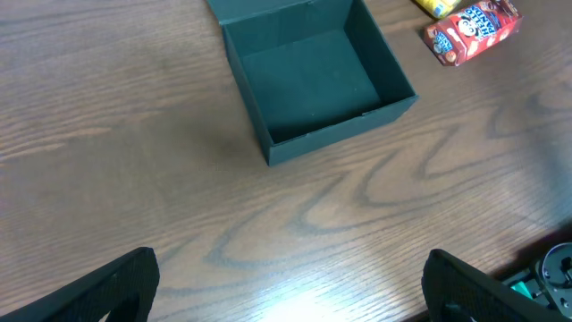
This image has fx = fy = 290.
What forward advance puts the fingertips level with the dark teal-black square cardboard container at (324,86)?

Looks like 38.1 cm.

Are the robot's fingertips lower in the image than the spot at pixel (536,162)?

Yes.

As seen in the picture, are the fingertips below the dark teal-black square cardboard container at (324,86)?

Yes.

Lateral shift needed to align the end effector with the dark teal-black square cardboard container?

About 5.5 cm to the right.

